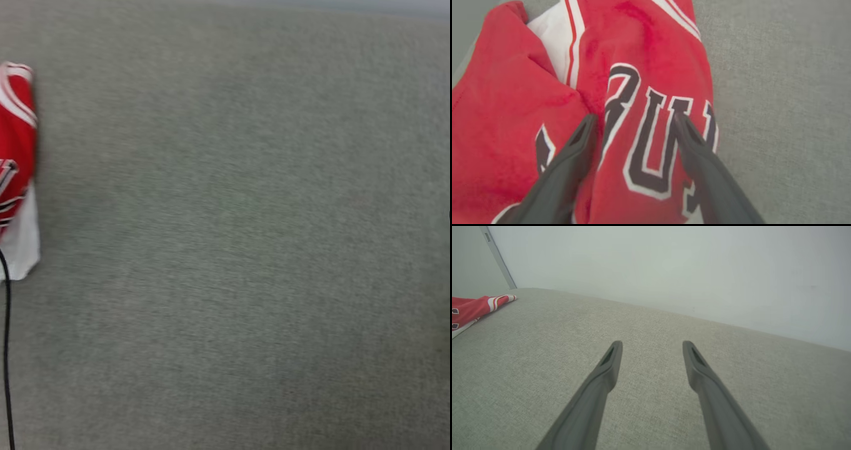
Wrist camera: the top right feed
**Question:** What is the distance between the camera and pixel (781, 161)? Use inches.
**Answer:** 6.1 inches.

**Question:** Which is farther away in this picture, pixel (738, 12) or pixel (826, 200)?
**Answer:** Pixel (738, 12).

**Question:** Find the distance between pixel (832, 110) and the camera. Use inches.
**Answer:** 6.7 inches.

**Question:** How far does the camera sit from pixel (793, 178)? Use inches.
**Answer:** 6.0 inches.

